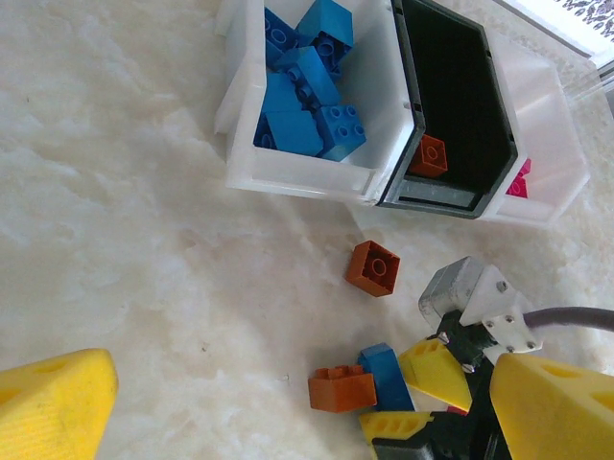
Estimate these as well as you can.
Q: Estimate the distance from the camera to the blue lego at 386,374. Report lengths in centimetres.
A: 25.3
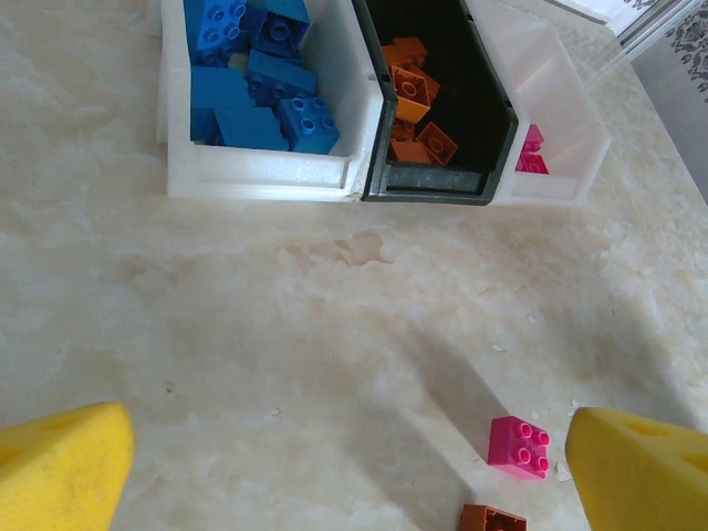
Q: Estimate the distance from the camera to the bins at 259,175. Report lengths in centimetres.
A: 25.2
